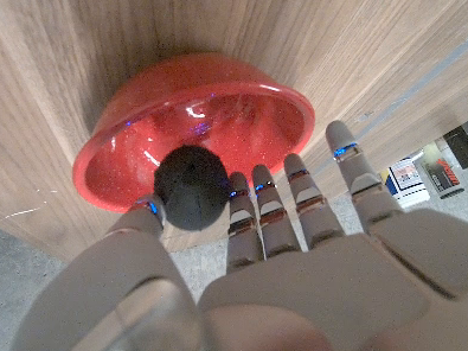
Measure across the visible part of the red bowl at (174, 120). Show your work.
True size ≈ 11.8 cm
Edge pixels: (79, 152), (302, 95)
Size in the image = √((302 − 79)² + (152 − 95)²) = 230 px
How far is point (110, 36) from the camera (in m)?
0.14
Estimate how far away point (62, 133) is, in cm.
19.5
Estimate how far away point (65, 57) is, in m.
0.14
